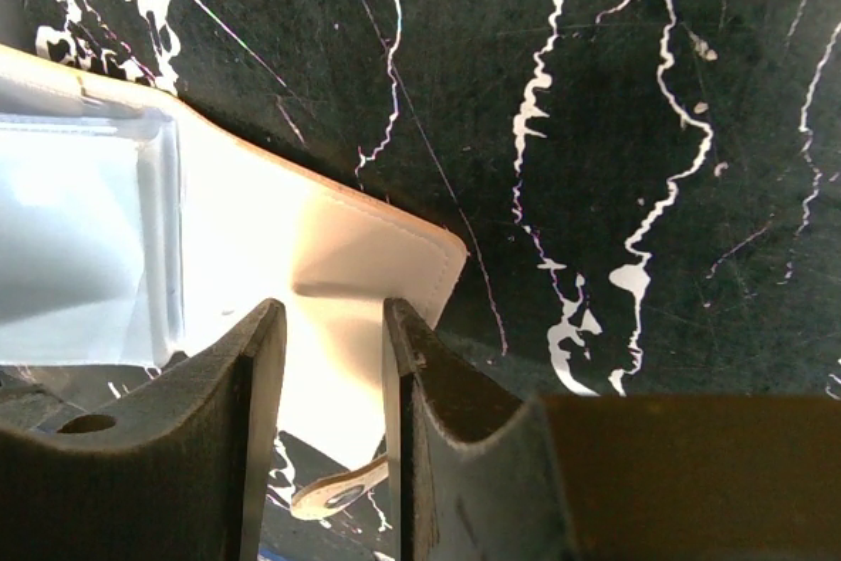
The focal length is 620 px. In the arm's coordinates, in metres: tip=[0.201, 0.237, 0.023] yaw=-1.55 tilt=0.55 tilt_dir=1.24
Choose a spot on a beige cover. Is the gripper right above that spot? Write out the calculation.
Beige cover: pixel (327, 249)
Where the gripper would land: (343, 294)
Gap right in the image ≈ -0.004 m
Gap up in the image ≈ 0.013 m
Image right, in the arm's axes = (cos(yaw), sin(yaw)) = (cos(-1.55), sin(-1.55)) = (0.021, -1.000)
Image up, in the arm's axes = (-sin(yaw), cos(yaw)) = (1.000, 0.021)
Move = gap right * image right + gap up * image up = -0.004 * (0.021, -1.000) + 0.013 * (1.000, 0.021) = (0.013, 0.004) m
New position = tip + move = (0.201, 0.237) + (0.013, 0.004) = (0.214, 0.241) m
Distance to move = sqrt(0.013^2 + 0.004^2) = 0.014 m
Lined up (within 0.02 m)? 0.014 < 0.02, so yes
